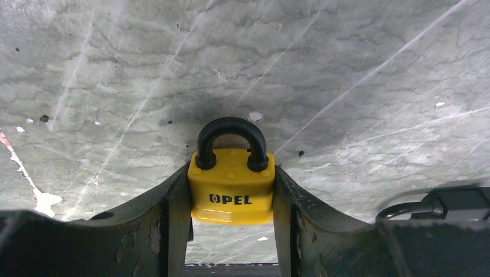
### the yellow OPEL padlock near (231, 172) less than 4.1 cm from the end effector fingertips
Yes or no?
Yes.

